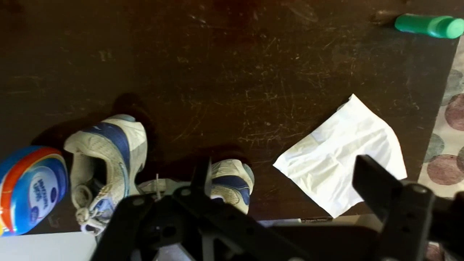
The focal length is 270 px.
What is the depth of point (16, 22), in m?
0.394
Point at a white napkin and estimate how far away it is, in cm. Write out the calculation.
Location: (316, 163)
Edge pixels: (308, 195), (390, 126)
Size in the image = √((390 - 308)² + (195 - 126)²) = 107 px
Physical size ≈ 19.7 cm
Depth = focal length × physical size / size in the image = 270 × 19.7 / 107 = 49.7 cm
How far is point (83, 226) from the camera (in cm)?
39.6
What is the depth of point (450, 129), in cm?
106.5
